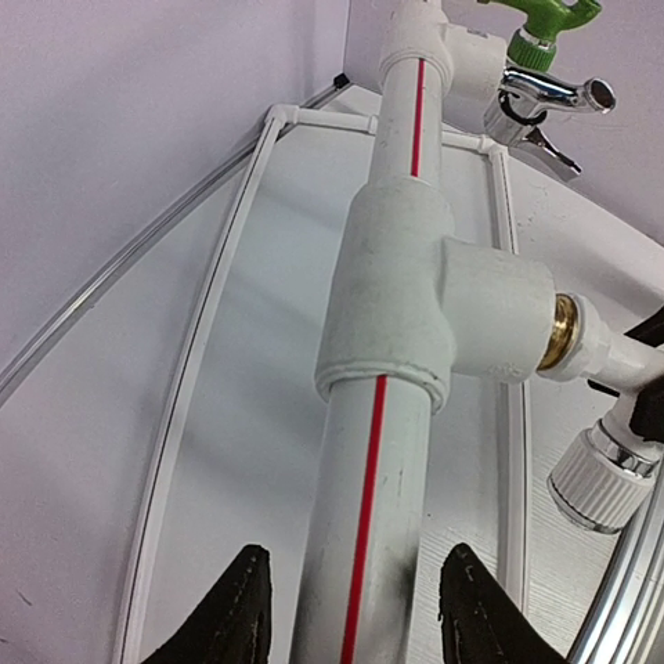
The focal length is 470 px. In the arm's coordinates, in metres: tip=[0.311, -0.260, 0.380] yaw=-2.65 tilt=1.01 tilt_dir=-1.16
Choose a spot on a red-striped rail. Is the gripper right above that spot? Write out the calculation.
Red-striped rail: pixel (368, 498)
Spot straight below the gripper: (363, 562)
Offset right in the picture ≈ 0.000 m
Offset up in the picture ≈ 0.013 m
Picture right, in the arm's axes = (cos(yaw), sin(yaw)) = (cos(-2.65), sin(-2.65)) = (-0.882, -0.472)
Picture up, in the arm's axes = (-sin(yaw), cos(yaw)) = (0.472, -0.882)
Move = offset right * picture right + offset up * picture up = 0.000 * (-0.882, -0.472) + 0.013 * (0.472, -0.882) = (0.006, -0.011) m
Goal = tip + move = (0.311, -0.260) + (0.006, -0.011) = (0.317, -0.271) m
Distance to move = sqrt(0.006^2 + (-0.011)^2) = 0.013 m
Lined up (within 0.02 m)? 0.013 < 0.02, so yes
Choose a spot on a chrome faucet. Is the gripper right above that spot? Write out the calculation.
Chrome faucet: pixel (554, 94)
Spot straight below the gripper: (363, 562)
Offset right in the picture ≈ 0.101 m
Offset up in the picture ≈ 0.207 m
Picture right, in the arm's axes = (cos(yaw), sin(yaw)) = (cos(-2.65), sin(-2.65)) = (-0.882, -0.472)
Picture up, in the arm's axes = (-sin(yaw), cos(yaw)) = (0.472, -0.882)
Move = offset right * picture right + offset up * picture up = 0.101 * (-0.882, -0.472) + 0.207 * (0.472, -0.882) = (0.009, -0.230) m
Goal = tip + move = (0.311, -0.260) + (0.009, -0.230) = (0.320, -0.490) m
Distance to move = sqrt(0.009^2 + (-0.230)^2) = 0.230 m
Lined up (within 0.02 m)? 0.230 >= 0.02, so no
